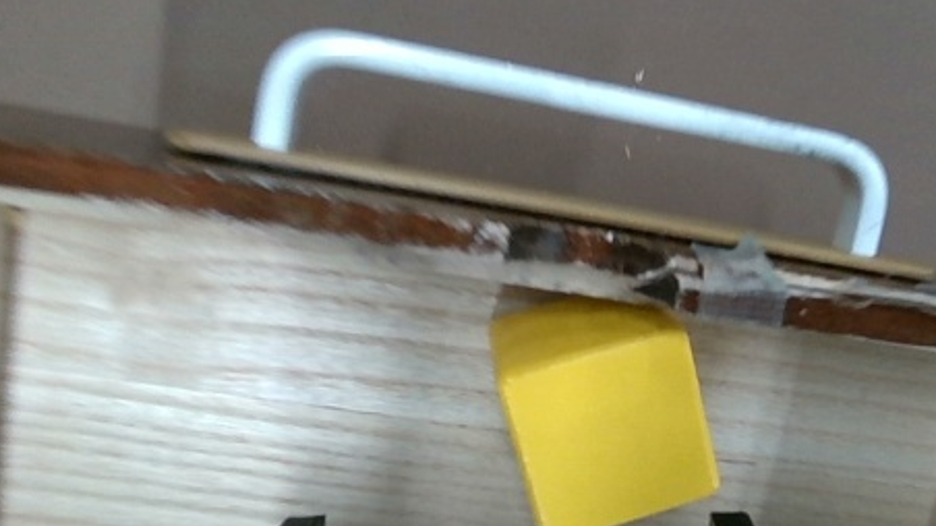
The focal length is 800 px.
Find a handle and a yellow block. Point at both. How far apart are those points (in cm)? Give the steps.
Handle: pixel (326, 48), depth ~ 18.8 cm
Yellow block: pixel (597, 375), depth ~ 18.6 cm
Difference across the image ~ 9.9 cm
Depth difference = 18.8 - 18.6 = 0.2 cm
Straight-line distance = sqrt(difference across the image**2 + depth difference**2) = sqrt(9.9**2 + 0.2**2) = 9.9 cm
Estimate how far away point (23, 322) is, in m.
0.220
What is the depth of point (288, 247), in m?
0.227
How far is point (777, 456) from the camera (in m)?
0.265
